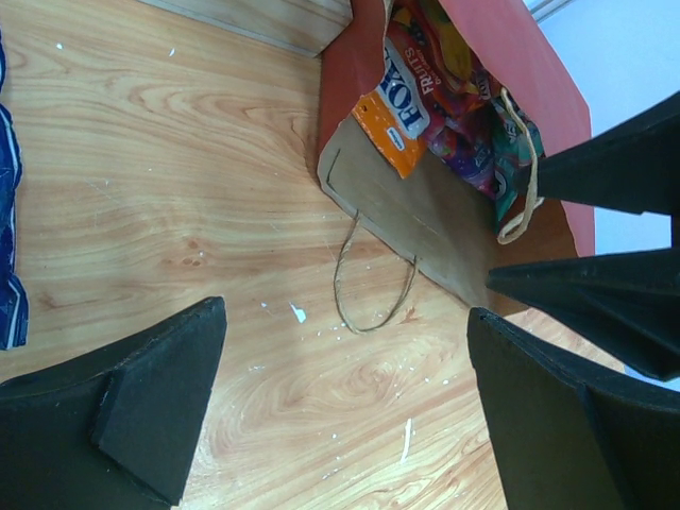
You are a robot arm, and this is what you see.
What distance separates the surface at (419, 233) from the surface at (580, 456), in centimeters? Roughly 32.2 cm.
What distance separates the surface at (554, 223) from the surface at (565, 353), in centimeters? Roughly 32.7 cm.
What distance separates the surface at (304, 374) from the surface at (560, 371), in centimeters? Roughly 21.1 cm.
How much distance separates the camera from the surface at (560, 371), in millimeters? Roughly 87 mm.
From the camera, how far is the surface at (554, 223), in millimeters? Roughly 387 mm.
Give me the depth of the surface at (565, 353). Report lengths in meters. Roughly 0.098 m.
